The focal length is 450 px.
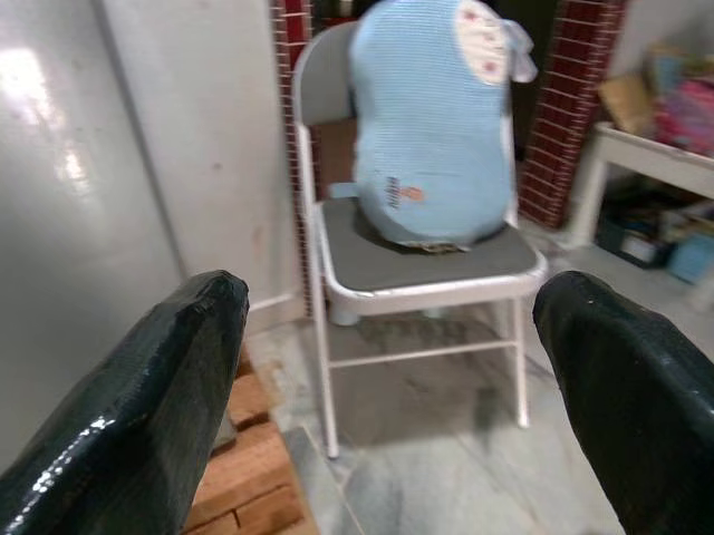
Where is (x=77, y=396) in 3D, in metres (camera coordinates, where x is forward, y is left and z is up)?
(0.060, 0.036, -0.018)

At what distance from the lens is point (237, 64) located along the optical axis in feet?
2.89

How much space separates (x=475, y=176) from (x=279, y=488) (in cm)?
63.0

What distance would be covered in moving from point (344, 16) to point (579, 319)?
96.5 centimetres

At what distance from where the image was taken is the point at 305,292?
1222 mm

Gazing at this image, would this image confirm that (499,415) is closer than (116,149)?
No

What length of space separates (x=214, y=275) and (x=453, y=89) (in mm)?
797

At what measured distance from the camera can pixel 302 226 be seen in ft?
3.56

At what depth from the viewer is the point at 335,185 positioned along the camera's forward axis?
998 millimetres

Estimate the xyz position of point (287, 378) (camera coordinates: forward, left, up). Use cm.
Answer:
(110.4, 16.2, -28.3)

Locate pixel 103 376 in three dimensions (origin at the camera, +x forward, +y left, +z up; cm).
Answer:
(6.2, 3.4, -1.6)

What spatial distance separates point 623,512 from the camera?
7.3 centimetres

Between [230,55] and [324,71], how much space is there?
0.608 ft

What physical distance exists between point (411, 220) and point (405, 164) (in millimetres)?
99

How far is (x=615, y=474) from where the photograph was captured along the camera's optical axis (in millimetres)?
74

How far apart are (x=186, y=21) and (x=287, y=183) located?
36.9 centimetres

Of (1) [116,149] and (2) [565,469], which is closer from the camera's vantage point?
(1) [116,149]

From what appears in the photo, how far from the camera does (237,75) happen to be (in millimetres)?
889

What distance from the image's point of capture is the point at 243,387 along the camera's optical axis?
84.1cm

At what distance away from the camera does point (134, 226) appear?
0.48 metres
